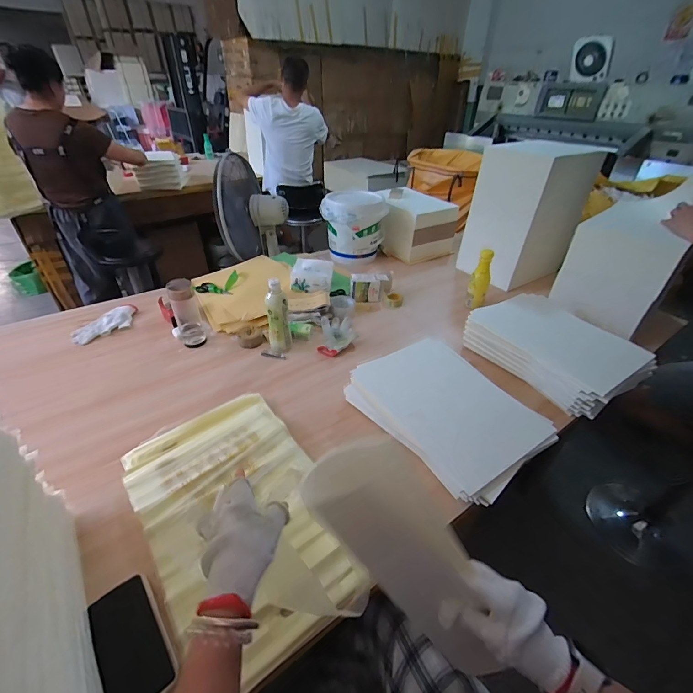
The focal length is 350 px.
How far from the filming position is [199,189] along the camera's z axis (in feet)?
7.461

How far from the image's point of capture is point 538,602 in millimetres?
412

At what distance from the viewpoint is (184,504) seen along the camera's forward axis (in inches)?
23.98

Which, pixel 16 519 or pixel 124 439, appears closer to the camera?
pixel 16 519

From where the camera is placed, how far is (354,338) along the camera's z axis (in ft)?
3.428

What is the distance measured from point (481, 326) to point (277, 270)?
0.744 m

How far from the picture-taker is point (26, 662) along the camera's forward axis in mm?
346

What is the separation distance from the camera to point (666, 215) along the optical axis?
1.029m

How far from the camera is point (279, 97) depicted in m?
2.041

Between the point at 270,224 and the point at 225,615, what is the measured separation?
4.526 feet

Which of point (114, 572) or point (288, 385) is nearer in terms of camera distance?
point (114, 572)

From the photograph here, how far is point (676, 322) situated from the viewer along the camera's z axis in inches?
51.76

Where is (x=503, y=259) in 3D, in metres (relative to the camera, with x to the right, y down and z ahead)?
(0.580, -0.323, 1.294)

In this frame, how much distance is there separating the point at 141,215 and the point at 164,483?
2.168m

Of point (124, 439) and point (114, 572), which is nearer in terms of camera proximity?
point (114, 572)

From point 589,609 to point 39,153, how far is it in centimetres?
300.6

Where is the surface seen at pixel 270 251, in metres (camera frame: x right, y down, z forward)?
(-0.335, -0.420, 1.544)

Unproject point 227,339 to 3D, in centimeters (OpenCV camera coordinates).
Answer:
(-35.2, -2.0, 103.5)

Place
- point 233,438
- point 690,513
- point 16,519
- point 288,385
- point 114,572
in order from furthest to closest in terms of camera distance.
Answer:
point 690,513 → point 288,385 → point 233,438 → point 114,572 → point 16,519

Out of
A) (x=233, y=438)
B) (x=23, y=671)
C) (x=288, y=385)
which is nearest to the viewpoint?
(x=23, y=671)

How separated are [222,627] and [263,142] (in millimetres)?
2569

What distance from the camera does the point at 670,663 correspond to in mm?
1269

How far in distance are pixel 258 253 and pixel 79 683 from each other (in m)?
1.410
